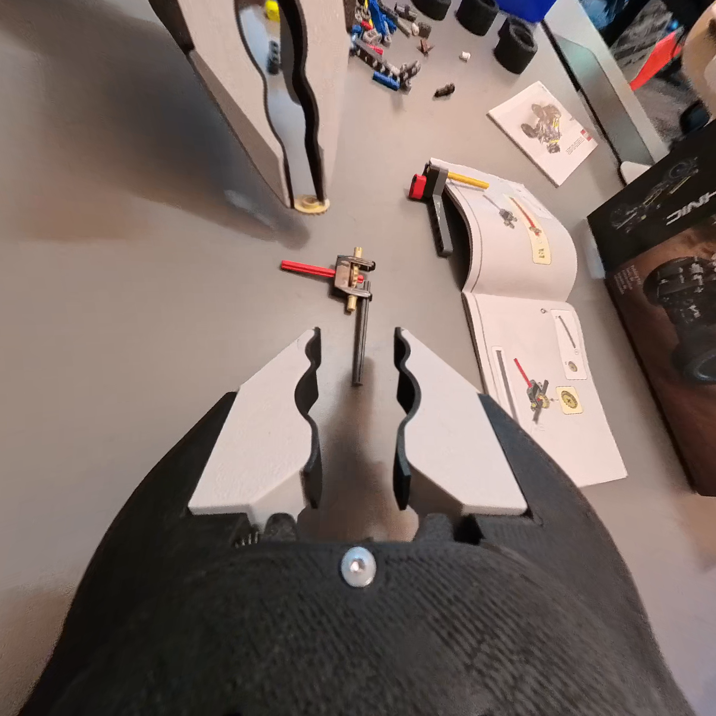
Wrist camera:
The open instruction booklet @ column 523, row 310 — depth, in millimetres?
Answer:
223
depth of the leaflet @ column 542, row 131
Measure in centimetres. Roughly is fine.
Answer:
33
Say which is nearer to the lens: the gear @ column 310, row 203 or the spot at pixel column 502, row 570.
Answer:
spot at pixel column 502, row 570
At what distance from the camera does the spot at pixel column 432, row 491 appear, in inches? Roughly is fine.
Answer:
3
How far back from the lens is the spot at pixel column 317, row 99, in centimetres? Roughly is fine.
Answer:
14
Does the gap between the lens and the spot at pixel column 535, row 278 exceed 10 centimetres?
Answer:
yes
